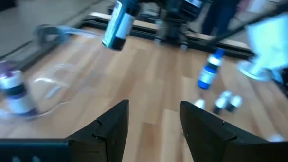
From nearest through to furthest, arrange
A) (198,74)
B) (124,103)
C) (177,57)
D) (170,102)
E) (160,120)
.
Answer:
(124,103) < (160,120) < (170,102) < (198,74) < (177,57)

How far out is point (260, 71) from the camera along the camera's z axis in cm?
54.6

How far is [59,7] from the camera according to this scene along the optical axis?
320.9cm

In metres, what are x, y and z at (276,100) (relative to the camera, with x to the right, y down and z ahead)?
(0.388, 0.057, 0.460)

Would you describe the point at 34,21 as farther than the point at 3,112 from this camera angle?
Yes

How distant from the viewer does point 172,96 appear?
41.2 cm

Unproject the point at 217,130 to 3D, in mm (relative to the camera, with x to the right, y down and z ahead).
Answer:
(31, 21, 66)

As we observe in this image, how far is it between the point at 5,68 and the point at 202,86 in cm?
43.6

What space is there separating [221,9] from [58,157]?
177.8 centimetres

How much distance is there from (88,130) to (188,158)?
277 mm

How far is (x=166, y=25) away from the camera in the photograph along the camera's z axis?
634mm

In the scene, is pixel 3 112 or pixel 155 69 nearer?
pixel 3 112

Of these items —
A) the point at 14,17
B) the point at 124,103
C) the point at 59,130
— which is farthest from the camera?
the point at 14,17

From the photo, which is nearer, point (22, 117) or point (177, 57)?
point (22, 117)

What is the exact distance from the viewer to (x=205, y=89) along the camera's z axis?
453 mm

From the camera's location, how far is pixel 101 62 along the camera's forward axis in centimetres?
48.0

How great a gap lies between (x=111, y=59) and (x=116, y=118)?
444 mm

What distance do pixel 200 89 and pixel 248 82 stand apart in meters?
0.193

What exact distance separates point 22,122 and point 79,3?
398.5 cm

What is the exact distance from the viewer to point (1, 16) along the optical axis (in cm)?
251.6

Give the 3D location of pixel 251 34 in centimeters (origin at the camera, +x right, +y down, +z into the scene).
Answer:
(34.2, -14.7, 49.9)

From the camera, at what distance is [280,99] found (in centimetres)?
46.7

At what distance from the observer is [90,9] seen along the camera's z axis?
3.352 metres
